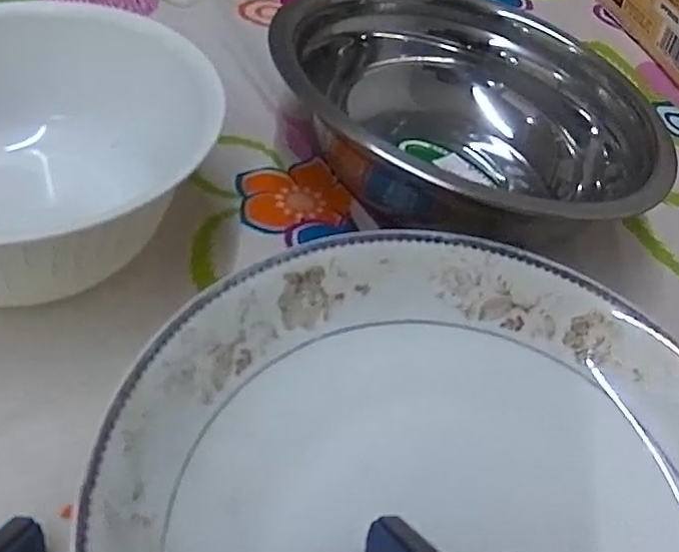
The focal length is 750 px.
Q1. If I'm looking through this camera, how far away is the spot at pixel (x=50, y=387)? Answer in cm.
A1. 17.5 centimetres

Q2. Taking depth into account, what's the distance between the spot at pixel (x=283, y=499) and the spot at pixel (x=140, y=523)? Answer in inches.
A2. 1.6 inches

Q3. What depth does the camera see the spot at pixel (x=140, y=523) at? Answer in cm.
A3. 13.8 centimetres

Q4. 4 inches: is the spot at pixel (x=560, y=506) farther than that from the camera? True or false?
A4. true

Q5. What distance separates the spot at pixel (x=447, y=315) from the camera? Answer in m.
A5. 0.200 metres

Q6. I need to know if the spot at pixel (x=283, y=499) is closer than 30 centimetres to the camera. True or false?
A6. true

